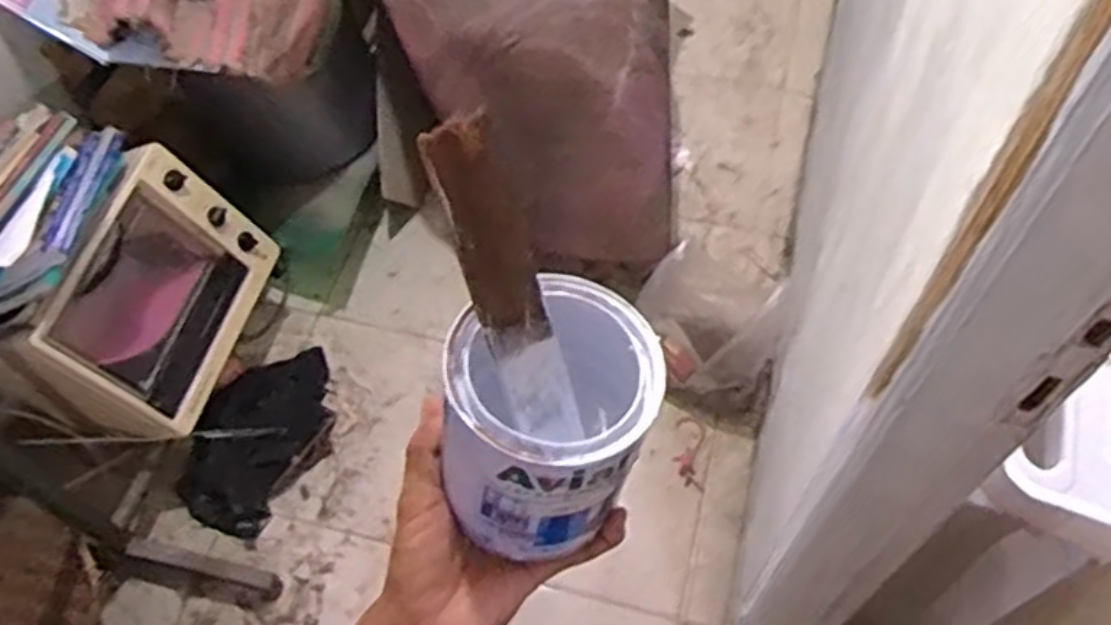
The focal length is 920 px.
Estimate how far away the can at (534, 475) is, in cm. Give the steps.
Edge pixels: (552, 273), (552, 558)
Actual span ~ 14.9 cm
Apparent span = 558 - 273 = 285 px
Depth = focal length * actual span / apparent span = 920 * 14.9 / 285 = 48.1 cm
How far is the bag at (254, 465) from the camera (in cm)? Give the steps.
Edge pixels: (325, 355), (192, 517)
Actual span ~ 39.8 cm
Apparent span = sqrt((325 - 192)**2 + (517 - 355)**2) = 210 px
Depth = focal length * actual span / apparent span = 920 * 39.8 / 210 = 174.4 cm
